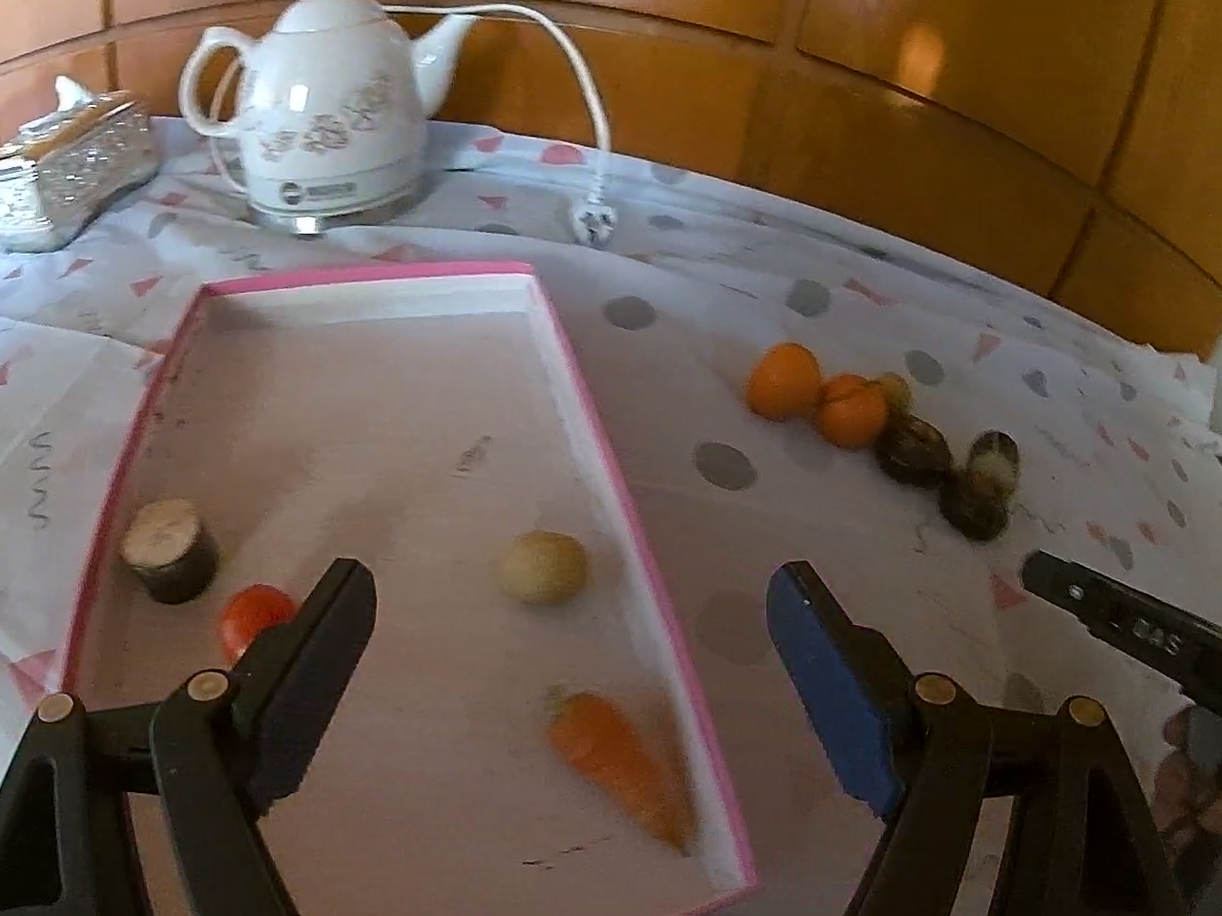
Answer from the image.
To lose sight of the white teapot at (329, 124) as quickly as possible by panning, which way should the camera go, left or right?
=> right
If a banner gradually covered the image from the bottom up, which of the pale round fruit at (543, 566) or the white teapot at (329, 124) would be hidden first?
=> the pale round fruit
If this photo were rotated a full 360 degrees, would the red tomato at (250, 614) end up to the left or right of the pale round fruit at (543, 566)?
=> left
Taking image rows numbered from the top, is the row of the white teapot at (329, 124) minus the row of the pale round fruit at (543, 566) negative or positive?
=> negative
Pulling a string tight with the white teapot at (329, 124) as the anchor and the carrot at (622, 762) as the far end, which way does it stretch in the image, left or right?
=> right
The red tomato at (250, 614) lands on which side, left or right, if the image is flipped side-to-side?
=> right
